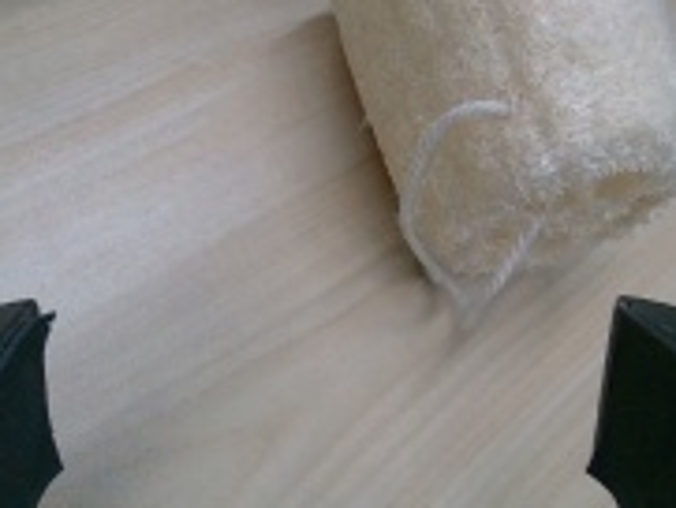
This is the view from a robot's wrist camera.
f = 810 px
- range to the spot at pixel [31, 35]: 0.169 m
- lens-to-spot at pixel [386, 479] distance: 0.163 m
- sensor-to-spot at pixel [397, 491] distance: 0.163 m
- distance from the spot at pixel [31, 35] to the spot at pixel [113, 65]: 0.018 m
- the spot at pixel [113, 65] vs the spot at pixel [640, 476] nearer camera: the spot at pixel [640, 476]
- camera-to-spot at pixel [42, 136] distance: 0.160 m
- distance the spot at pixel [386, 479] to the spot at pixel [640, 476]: 0.079 m
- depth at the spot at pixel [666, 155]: 0.152 m
